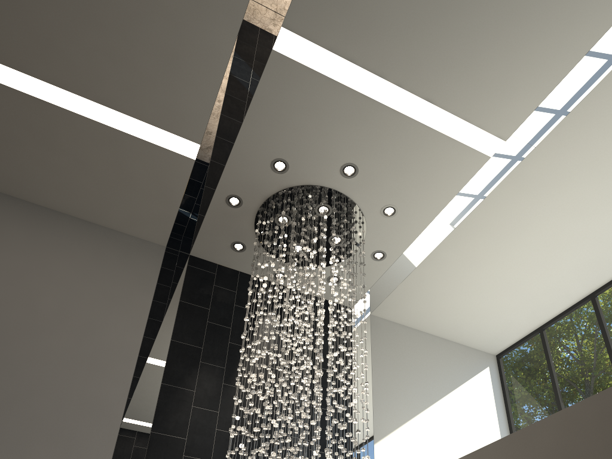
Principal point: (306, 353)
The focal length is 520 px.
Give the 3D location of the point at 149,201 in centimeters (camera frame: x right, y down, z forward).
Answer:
(-176, -170, 577)

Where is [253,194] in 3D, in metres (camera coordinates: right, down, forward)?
(-0.58, -1.73, 5.62)

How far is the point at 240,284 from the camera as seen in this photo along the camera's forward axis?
660 cm

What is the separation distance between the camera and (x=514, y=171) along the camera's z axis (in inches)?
206

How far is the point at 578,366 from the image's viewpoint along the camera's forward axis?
21.9ft

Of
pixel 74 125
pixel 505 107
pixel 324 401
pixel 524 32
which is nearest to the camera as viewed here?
pixel 524 32

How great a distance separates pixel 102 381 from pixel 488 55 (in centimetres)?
462

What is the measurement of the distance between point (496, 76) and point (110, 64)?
131 inches

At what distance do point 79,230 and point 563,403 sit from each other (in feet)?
21.0

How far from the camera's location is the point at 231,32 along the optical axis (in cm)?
421

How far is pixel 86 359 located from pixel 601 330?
6092mm

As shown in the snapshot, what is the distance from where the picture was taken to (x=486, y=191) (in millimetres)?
5451

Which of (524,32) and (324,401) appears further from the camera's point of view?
(324,401)

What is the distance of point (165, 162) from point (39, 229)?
1.68 meters

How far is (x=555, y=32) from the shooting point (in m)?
4.10

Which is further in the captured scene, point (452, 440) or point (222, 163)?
point (452, 440)

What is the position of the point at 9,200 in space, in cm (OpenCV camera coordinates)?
(-331, -171, 576)

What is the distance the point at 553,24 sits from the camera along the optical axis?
405 cm

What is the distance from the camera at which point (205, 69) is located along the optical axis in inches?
176

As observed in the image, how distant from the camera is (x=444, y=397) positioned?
7.22 m

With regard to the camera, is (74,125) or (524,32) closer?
(524,32)

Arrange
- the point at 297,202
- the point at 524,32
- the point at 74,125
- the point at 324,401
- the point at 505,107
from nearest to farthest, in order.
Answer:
the point at 524,32 → the point at 505,107 → the point at 74,125 → the point at 297,202 → the point at 324,401

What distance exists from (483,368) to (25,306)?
6.19 metres
